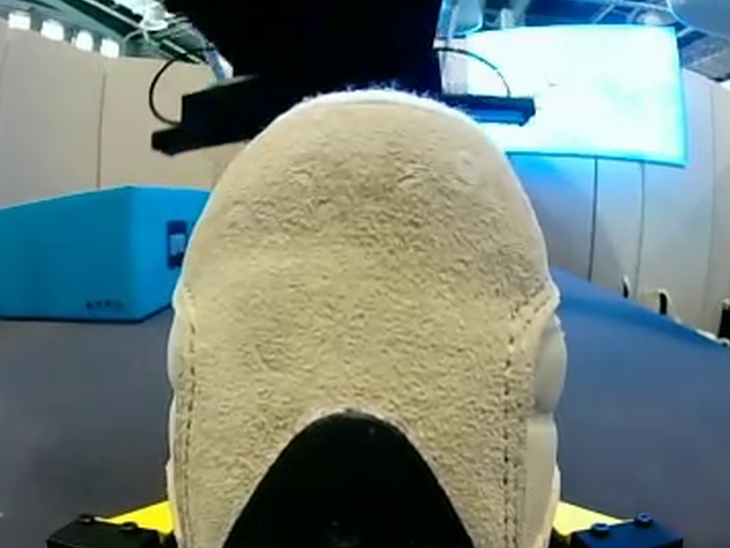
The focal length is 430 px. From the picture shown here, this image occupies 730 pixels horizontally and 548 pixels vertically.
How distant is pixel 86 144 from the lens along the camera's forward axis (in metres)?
2.017

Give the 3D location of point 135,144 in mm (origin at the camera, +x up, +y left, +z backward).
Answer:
(824, 1366, -2276)

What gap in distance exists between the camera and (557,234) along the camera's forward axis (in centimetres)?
210.2

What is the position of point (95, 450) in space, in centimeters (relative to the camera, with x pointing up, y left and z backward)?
(-8.2, 13.4, -17.0)

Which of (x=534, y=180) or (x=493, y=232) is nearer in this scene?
(x=493, y=232)

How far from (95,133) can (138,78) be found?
17.14 inches

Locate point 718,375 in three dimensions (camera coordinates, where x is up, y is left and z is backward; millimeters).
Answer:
(-75, -309, -276)

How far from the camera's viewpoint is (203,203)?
56.4 centimetres

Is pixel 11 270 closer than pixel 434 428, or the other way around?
pixel 434 428

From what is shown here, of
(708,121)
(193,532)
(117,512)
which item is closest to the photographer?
(193,532)

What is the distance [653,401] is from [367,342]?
0.263 m

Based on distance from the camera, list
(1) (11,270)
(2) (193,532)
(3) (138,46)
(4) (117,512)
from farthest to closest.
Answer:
(3) (138,46), (1) (11,270), (4) (117,512), (2) (193,532)

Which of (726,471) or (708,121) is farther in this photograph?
(708,121)

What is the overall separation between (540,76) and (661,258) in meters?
1.127

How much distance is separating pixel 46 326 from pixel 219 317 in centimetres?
45.1

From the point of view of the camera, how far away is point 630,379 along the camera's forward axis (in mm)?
278

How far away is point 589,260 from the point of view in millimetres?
2059

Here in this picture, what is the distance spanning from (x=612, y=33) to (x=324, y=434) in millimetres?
2147

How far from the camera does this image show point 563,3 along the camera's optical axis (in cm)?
285.1

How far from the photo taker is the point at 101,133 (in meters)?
2.096

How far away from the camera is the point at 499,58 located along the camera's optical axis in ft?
6.075

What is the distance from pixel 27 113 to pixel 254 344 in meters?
2.311

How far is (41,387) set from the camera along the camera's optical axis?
0.233 metres
